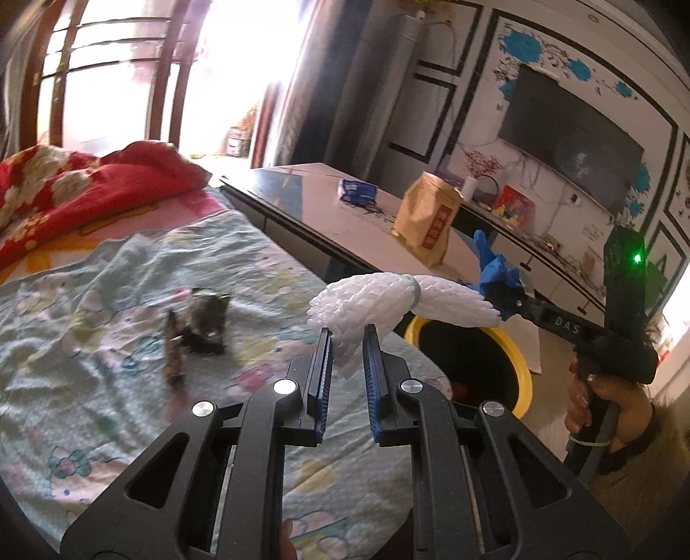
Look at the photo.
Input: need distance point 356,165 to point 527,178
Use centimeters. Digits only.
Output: 148.1
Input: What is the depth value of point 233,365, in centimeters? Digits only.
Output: 22.3
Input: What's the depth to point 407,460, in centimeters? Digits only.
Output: 19.0
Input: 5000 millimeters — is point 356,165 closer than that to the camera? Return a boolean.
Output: true
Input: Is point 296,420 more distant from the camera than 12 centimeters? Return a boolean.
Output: false
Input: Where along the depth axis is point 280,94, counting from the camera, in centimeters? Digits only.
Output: 153.7
